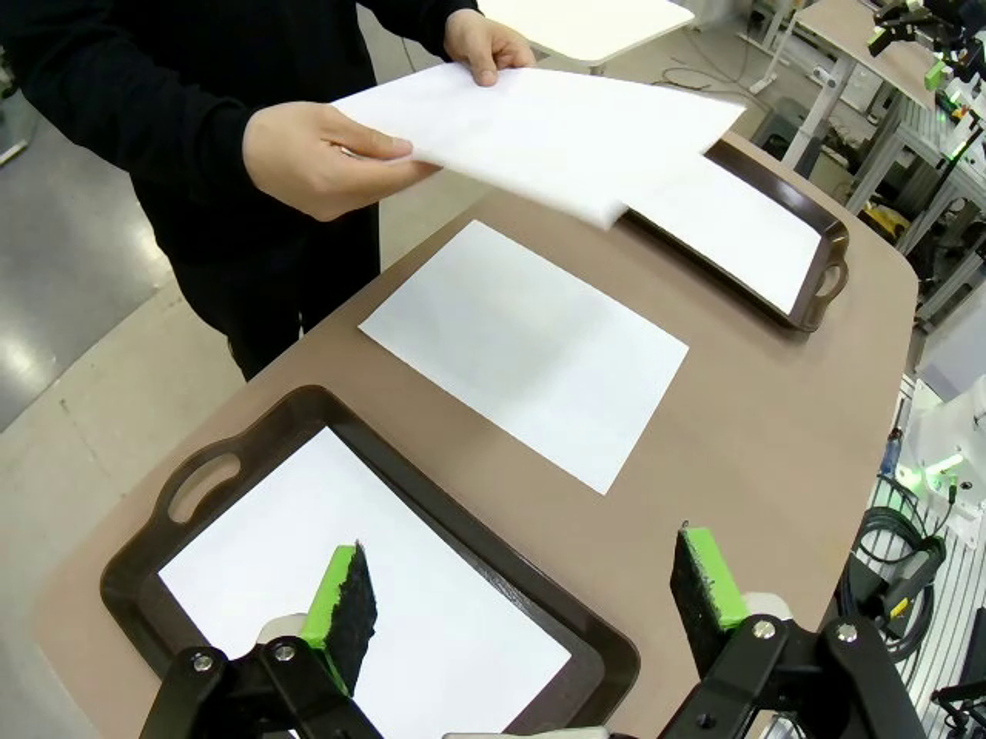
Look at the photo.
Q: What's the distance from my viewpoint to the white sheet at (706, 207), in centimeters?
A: 72.1 centimeters.
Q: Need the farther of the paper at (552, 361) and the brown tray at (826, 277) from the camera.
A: It's the brown tray.
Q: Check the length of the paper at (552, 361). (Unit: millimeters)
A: I'd guess 296 millimeters.
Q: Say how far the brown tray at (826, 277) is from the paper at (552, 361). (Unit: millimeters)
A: Straight line: 451 millimeters.
